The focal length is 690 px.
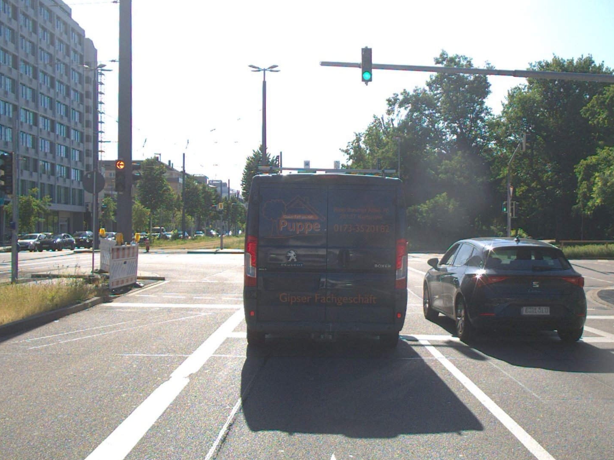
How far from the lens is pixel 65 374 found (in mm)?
7240

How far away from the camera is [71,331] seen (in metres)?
10.4

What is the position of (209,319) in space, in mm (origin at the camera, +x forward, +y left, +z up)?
(11977, 1671, -1470)

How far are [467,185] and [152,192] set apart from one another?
1125 inches

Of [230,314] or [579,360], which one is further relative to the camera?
[230,314]

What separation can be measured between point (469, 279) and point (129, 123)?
1173 centimetres

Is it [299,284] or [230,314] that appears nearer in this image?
[299,284]

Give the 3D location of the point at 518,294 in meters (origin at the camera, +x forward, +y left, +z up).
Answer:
(9.03, -2.81, -0.82)

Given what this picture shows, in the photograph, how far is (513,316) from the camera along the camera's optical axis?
893 centimetres

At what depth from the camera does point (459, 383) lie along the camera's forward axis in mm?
6872

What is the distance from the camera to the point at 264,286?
324 inches

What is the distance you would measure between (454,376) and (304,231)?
235 centimetres

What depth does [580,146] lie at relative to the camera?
63428mm

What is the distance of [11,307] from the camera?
11.4m

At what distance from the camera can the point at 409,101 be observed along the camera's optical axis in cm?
7140

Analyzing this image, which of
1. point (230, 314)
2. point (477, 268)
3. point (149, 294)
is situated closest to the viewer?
point (477, 268)

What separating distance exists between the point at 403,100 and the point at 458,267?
62689 mm

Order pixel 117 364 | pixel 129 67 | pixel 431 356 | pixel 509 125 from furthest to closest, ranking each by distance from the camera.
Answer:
pixel 509 125 > pixel 129 67 > pixel 431 356 > pixel 117 364

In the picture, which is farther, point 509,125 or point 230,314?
point 509,125

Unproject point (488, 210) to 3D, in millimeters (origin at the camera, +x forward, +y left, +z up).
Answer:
(62544, -16643, 1708)

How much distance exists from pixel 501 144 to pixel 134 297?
192 ft

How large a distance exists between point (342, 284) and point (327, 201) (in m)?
0.98

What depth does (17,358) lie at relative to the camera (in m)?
8.15
